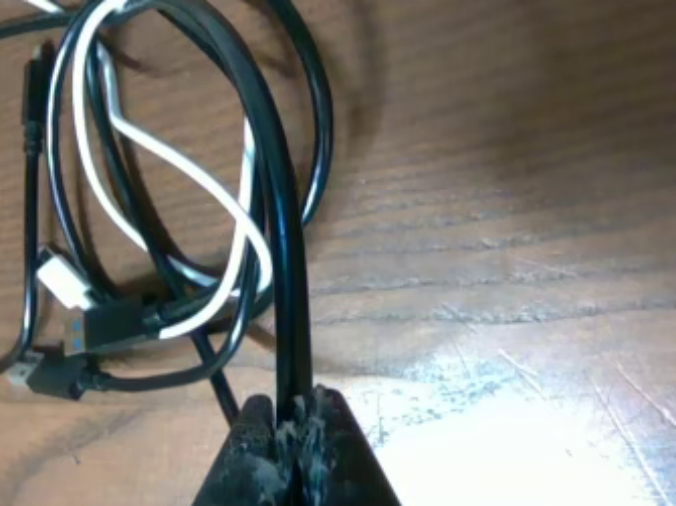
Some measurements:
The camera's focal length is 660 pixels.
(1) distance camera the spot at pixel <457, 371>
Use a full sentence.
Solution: Seen from the camera, the spot at pixel <457, 371> lies at a depth of 18.1cm.
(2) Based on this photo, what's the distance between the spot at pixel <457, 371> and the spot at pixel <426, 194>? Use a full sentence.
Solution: The spot at pixel <426, 194> lies at a distance from the spot at pixel <457, 371> of about 4.8cm.
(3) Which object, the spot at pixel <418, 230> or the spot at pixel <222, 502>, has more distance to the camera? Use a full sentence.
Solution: Checking the spot at pixel <418, 230> against the spot at pixel <222, 502>, the farther from the camera turns out to be the spot at pixel <418, 230>.
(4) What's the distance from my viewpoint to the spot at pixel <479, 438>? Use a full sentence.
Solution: The distance from the camera to the spot at pixel <479, 438> is 18.1cm.
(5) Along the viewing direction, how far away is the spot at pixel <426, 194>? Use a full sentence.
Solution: The depth at the spot at pixel <426, 194> is 17.8cm.
